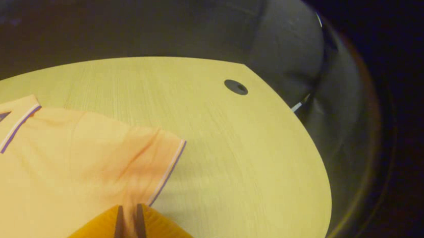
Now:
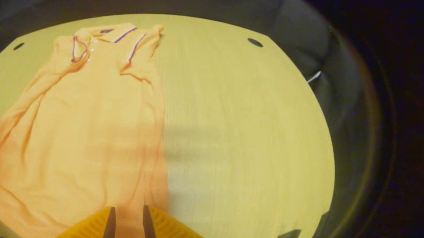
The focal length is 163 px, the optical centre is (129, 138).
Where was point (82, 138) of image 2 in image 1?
out of view
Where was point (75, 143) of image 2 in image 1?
out of view
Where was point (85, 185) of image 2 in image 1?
out of view
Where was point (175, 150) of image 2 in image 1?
out of view
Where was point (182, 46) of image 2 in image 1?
[102, 155]
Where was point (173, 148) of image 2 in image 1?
out of view
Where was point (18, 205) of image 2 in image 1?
out of view
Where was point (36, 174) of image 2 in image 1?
out of view
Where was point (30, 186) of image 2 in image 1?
out of view
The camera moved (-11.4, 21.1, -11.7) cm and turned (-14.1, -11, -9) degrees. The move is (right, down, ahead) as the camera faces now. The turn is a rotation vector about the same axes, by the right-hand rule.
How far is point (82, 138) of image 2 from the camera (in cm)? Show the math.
In image 1: out of view, so can't triangulate
Depth by eye ≈ 21.0 cm
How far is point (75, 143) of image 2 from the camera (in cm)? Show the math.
In image 1: out of view, so can't triangulate
Depth by eye ≈ 20.8 cm
